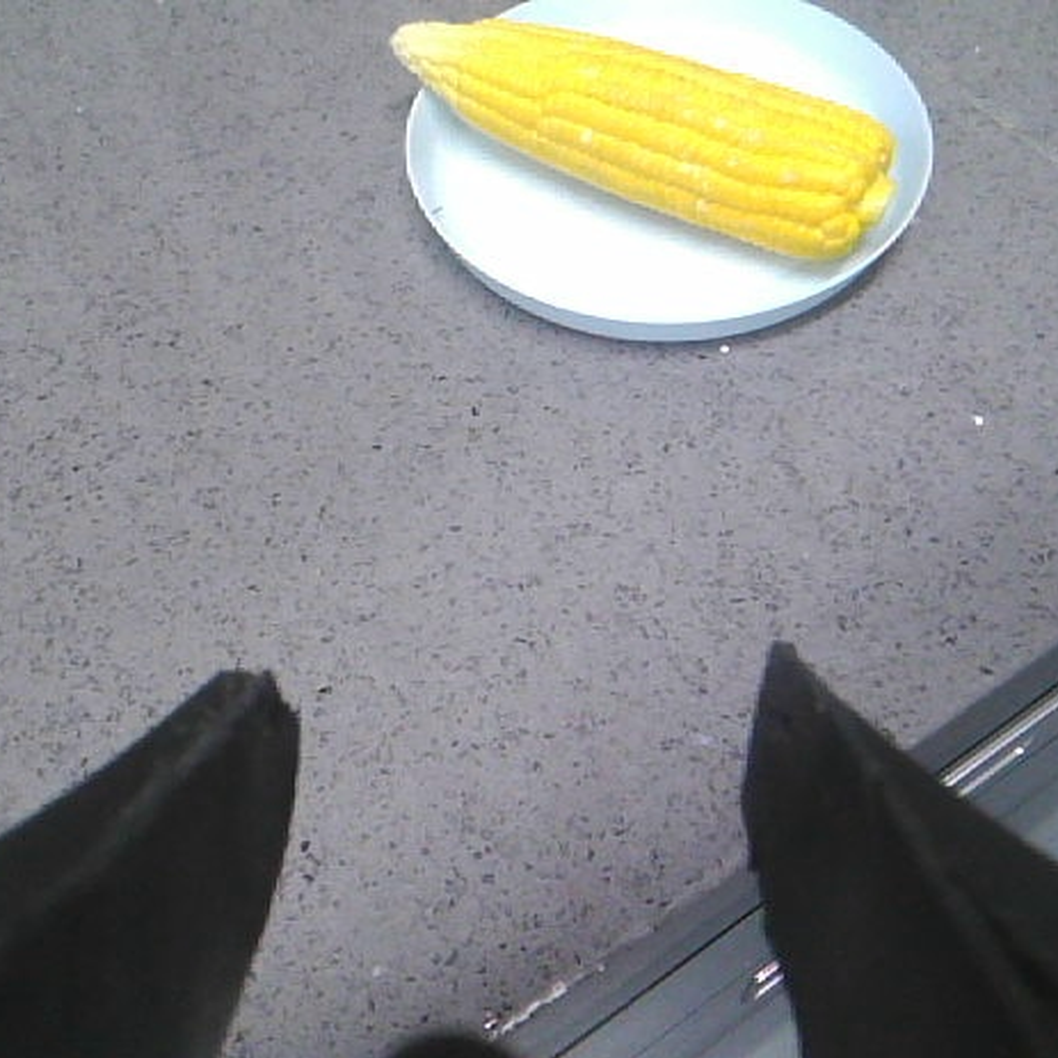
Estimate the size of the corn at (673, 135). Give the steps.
Actual span ≈ 18.2 cm
Edge pixels: (394, 47), (886, 203)
Apparent span = sqrt((886 - 394)^2 + (203 - 47)^2) = 516 px
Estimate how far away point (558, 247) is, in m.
0.389
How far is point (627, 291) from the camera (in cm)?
37.5
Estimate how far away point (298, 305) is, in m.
0.386
